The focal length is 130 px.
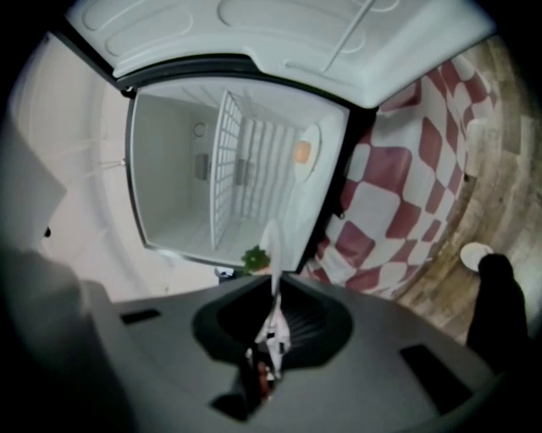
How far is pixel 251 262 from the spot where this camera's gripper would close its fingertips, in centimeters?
6.0

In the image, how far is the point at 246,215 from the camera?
0.46 metres

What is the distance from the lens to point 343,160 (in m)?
0.21

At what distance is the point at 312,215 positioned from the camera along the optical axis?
26.7cm

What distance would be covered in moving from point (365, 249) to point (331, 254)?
0.256 ft

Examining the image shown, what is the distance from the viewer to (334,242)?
9.76 inches

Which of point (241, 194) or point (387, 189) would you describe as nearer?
point (387, 189)

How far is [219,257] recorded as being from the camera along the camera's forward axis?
29.0cm

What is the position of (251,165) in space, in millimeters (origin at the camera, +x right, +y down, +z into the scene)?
(-72, -153, 392)

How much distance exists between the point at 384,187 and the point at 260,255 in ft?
0.66

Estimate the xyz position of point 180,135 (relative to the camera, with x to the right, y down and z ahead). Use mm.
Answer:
(-275, -230, 295)

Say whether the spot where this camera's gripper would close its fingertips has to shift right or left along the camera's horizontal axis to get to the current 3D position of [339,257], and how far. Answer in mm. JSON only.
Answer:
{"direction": "right", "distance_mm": 132}

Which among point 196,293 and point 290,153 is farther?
point 290,153

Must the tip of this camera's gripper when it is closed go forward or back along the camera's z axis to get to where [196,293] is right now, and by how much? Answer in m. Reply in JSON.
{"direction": "back", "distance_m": 0.046}

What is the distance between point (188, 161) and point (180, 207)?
0.16 m

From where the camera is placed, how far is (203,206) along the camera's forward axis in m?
0.44

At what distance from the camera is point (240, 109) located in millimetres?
256

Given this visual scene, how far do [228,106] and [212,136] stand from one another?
18.7 cm

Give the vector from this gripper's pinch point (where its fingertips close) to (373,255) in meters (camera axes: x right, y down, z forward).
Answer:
(0.171, 0.018, 0.067)

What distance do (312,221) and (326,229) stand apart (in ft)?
0.16

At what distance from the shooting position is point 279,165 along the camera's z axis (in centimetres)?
39.5

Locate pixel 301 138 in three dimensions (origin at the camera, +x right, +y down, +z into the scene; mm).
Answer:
(84, -229, 354)

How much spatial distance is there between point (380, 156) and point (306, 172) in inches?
6.59

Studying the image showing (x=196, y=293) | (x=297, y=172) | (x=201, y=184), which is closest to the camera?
(x=196, y=293)

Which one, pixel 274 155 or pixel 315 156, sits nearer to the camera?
pixel 315 156

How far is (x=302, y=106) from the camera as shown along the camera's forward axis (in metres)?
0.19

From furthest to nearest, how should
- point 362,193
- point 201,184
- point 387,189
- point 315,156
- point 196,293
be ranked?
point 201,184, point 315,156, point 362,193, point 387,189, point 196,293
